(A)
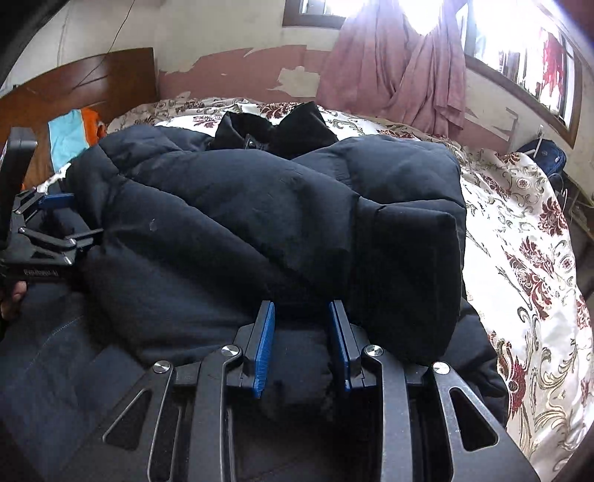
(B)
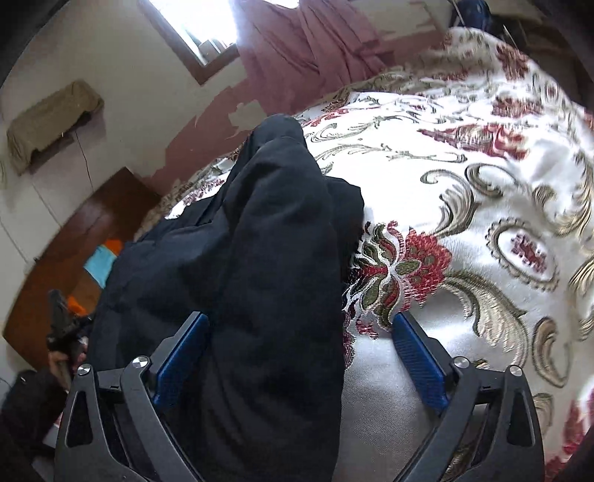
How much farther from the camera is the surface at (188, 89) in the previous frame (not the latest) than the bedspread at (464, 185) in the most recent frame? 89.8 centimeters
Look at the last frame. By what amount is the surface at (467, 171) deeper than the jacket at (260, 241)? 2.8 centimeters
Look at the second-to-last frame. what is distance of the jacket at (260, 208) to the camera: 12.0 centimeters
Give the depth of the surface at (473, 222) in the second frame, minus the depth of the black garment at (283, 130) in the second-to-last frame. -18.2 centimeters
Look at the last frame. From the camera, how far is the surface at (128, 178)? 126.6 centimeters
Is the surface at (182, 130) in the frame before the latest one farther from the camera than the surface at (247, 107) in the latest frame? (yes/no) No
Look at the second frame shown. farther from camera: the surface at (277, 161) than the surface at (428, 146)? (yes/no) No
